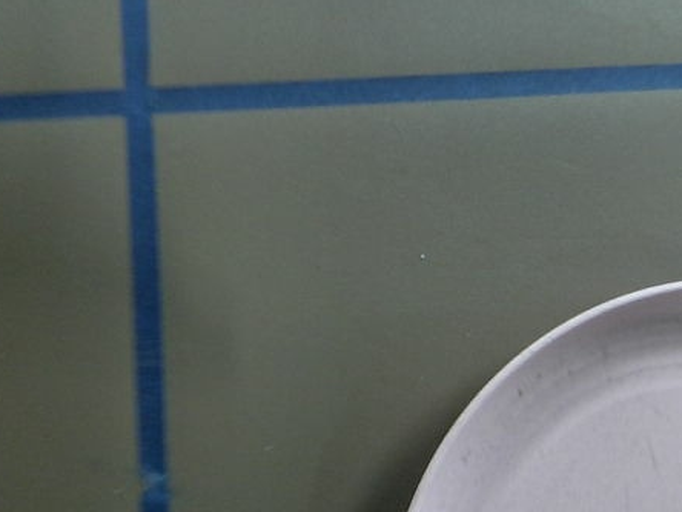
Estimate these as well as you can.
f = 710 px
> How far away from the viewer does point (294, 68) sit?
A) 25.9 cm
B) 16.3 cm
A
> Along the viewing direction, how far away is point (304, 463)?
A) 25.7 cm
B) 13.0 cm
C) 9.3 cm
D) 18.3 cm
A
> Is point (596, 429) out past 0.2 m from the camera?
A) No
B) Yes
B
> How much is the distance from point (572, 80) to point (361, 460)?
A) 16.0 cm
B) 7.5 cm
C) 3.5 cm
A
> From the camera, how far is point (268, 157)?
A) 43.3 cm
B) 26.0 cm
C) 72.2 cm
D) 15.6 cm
B
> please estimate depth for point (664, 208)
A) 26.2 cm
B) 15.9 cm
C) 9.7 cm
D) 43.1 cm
A
